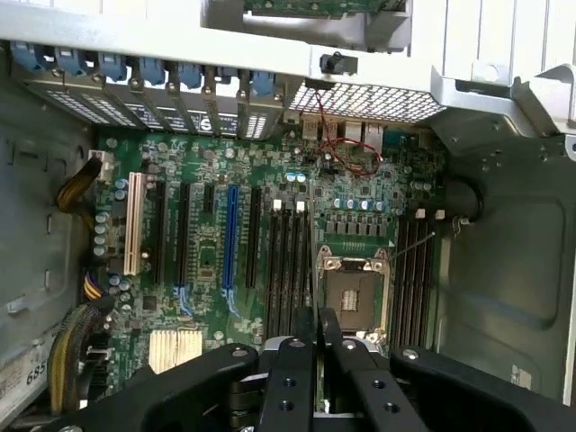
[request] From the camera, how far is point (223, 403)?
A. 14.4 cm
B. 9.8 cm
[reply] B.
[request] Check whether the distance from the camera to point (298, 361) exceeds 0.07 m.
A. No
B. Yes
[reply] B.
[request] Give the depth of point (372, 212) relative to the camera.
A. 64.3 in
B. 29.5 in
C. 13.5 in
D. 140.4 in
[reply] C.
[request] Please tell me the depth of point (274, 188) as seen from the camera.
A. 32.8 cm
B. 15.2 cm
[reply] A.
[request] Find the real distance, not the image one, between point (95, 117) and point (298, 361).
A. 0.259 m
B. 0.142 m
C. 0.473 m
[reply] A.
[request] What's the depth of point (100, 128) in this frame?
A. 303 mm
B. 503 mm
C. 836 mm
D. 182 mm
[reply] A.
